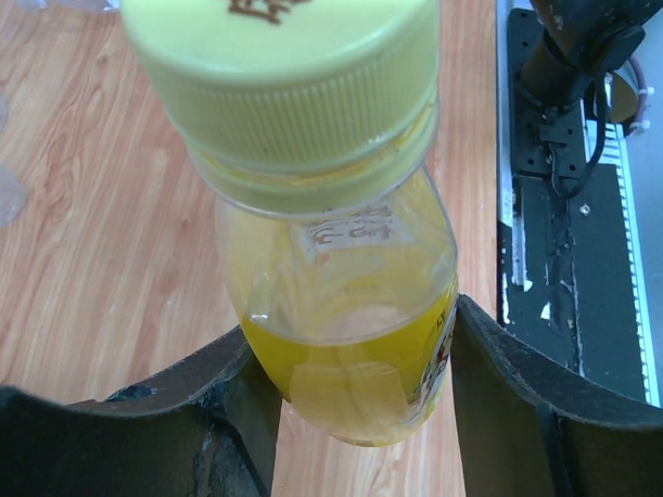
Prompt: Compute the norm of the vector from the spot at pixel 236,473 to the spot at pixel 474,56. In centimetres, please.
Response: ~47.4 centimetres

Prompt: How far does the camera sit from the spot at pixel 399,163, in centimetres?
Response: ~6.1 centimetres

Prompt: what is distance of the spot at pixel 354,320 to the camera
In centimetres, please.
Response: ~8.4 centimetres

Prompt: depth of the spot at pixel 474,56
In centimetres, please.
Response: ~46.4 centimetres

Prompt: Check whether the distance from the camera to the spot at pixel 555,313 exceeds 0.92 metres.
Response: nope

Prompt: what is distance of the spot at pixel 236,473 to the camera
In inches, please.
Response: ~3.4 inches

